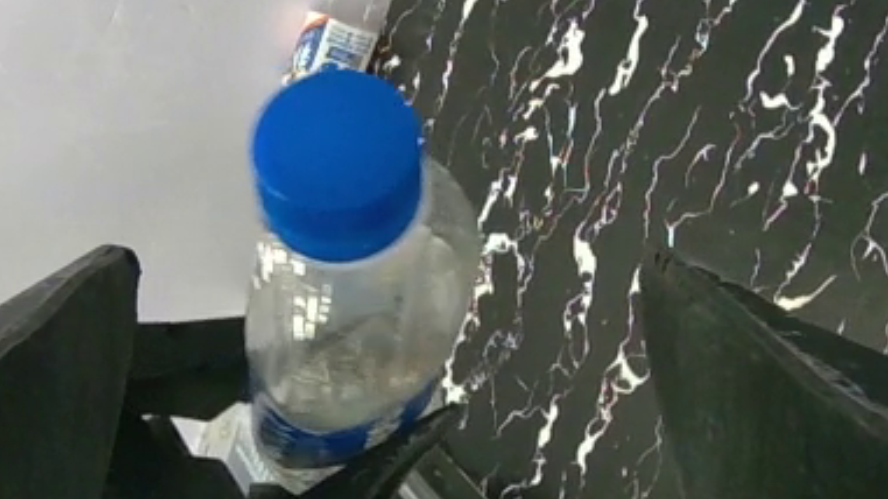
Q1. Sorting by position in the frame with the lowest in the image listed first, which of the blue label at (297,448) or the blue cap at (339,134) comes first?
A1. the blue label

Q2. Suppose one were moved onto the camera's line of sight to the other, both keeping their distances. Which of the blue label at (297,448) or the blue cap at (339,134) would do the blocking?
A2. the blue cap

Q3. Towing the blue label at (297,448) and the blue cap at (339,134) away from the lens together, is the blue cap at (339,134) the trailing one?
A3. yes

